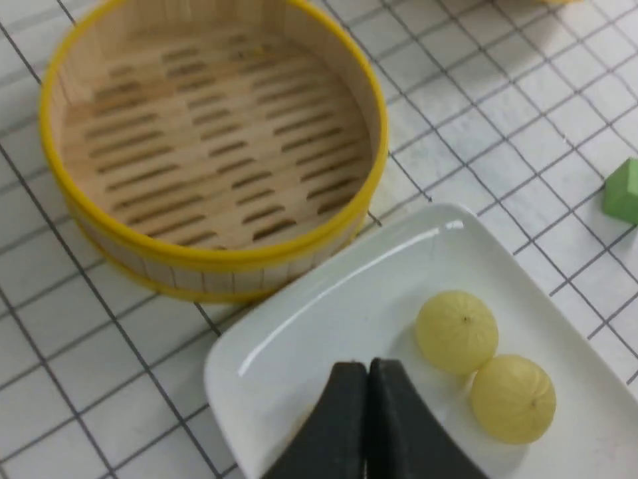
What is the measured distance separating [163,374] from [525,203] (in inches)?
11.71

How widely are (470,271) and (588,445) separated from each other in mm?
138

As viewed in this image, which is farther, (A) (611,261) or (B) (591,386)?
(A) (611,261)

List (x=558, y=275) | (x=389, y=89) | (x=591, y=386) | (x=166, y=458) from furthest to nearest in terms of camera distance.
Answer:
(x=389, y=89)
(x=558, y=275)
(x=591, y=386)
(x=166, y=458)

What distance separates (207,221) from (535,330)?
9.38 inches

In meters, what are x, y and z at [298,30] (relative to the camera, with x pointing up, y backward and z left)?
(0.153, -0.444, 0.015)

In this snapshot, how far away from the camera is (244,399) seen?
0.372 m

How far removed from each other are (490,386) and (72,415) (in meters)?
0.253

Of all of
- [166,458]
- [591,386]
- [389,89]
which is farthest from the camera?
[389,89]

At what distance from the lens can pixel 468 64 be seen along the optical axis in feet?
1.704

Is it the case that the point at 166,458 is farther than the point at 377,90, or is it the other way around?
the point at 377,90

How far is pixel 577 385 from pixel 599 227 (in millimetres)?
135

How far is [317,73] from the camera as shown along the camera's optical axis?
456 millimetres

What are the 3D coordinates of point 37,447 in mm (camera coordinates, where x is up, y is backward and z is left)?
(-121, -357, 164)

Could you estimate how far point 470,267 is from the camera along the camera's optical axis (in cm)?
42.9

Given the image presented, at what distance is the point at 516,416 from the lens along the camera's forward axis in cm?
35.7

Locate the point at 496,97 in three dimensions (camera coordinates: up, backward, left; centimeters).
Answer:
(12.1, -51.0, -15.2)

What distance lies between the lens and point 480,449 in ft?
1.253

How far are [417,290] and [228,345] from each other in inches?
5.38

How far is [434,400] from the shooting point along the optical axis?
391mm

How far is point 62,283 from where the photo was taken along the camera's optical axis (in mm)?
397

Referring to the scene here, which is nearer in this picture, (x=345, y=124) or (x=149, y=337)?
(x=149, y=337)

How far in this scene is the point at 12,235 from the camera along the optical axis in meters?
0.405
